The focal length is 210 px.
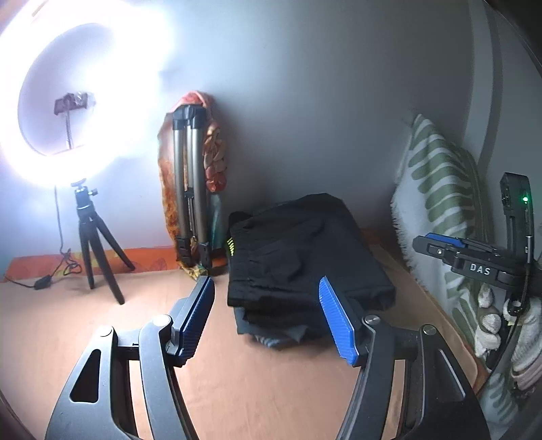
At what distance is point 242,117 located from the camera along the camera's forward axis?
332 millimetres

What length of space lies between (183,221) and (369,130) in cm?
46.3

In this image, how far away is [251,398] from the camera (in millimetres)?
205

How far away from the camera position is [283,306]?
24.5 cm

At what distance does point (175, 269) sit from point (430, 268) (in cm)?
62.2

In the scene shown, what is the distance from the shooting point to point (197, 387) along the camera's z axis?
20.4 centimetres

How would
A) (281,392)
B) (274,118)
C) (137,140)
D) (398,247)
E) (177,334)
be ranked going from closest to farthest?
(177,334) < (281,392) < (137,140) < (274,118) < (398,247)

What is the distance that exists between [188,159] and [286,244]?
202 mm

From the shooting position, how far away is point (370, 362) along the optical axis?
4.9 cm

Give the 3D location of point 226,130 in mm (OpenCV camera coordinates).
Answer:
(-70, -168, 338)

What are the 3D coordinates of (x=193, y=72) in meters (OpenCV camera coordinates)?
(-0.117, -0.248, 0.255)

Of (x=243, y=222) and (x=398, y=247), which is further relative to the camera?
(x=398, y=247)

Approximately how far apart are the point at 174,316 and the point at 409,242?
57.7 cm

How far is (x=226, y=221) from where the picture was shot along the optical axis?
427 millimetres

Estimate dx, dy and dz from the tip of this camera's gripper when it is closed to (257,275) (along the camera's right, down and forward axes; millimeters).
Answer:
(-10, 29, 132)

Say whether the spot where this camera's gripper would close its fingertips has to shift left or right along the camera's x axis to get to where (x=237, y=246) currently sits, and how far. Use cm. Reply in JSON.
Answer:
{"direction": "left", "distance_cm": 4.6}

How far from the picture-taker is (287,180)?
1.436 ft

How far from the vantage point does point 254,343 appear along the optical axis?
0.918 ft

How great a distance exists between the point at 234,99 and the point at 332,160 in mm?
257

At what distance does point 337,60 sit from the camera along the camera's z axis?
0.996 feet

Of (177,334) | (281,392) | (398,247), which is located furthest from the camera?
(398,247)

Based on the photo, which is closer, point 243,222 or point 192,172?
point 192,172

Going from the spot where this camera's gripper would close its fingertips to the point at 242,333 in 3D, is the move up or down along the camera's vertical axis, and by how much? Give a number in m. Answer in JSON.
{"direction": "down", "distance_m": 0.122}

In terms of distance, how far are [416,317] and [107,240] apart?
0.635 m

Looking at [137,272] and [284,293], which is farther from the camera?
[137,272]

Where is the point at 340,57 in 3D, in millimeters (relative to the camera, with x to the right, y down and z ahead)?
(153, -345, 300)

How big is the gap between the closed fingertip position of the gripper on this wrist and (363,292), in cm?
18.9
